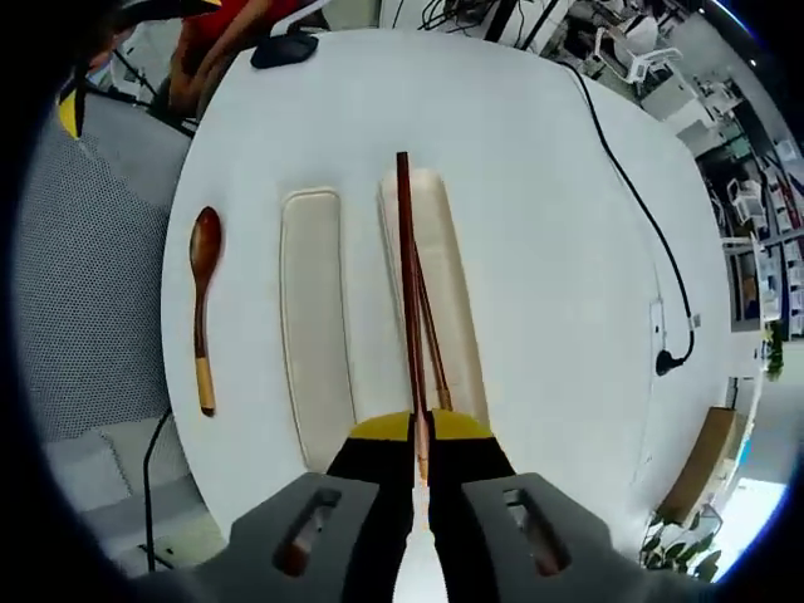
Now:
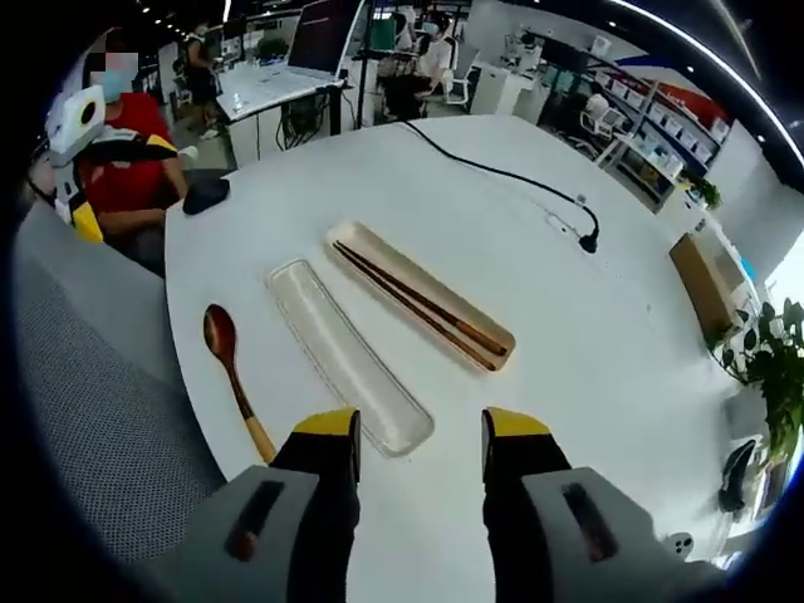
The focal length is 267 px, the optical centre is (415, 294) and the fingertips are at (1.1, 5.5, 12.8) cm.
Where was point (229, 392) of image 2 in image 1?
[191, 319]
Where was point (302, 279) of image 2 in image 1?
[320, 220]
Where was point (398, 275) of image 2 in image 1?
[435, 277]
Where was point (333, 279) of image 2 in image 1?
[359, 237]
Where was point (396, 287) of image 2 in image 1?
[418, 291]
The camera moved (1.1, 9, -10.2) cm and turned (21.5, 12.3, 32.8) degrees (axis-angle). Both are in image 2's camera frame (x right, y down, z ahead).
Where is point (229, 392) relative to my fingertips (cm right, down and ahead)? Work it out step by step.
Match in image 1: (191, 319)
Lens distortion: too large to triangulate
Estimated depth ≈ 20.2 cm
Right of the camera ≈ -18.3 cm
Down from the camera ≈ 9.7 cm
Offset = (right, down, depth) − fingertips = (-18.3, 9.7, 20.2) − (1.1, 5.5, 12.8) = (-19.4, 4.2, 7.4) cm
Between the fingers? no
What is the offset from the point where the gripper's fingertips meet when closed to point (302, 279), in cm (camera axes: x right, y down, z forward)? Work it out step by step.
Match in image 1: (320, 220)
Lens distortion: small
Corrected for the turn = (320, 220) rotated by (-21.5, -12.3, -32.8) degrees = (251, 403)
Disparity in y = 403 − 279 = 124 px
Pixels from centre = 403 − 294 = 109 px
Depth = (focal length × move down − pixels from centre × move ahead) ÷ disparity = (267 × 9 − 109 × (-10.2)) ÷ 124 = (2403 − (-1111.8)) ÷ 124 = 3514.8 ÷ 124 = 28.3 cm
Right of the camera ≈ -12.8 cm
Down from the camera ≈ -1.6 cm
Offset = (right, down, depth) − fingertips = (-12.8, -1.6, 28.3) − (1.1, 5.5, 12.8) = (-13.9, -7.1, 15.5) cm
Between the fingers? no
